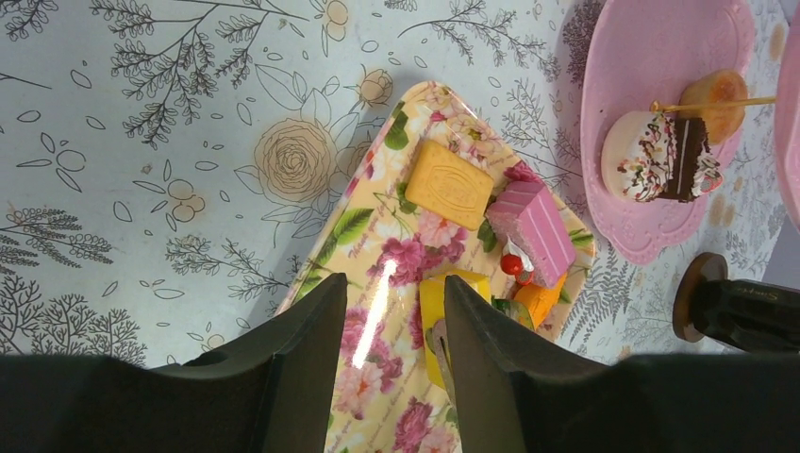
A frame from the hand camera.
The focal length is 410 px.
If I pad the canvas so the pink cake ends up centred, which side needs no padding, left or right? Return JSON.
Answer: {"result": "left"}
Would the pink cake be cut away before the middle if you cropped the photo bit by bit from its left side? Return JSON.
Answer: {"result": "no"}
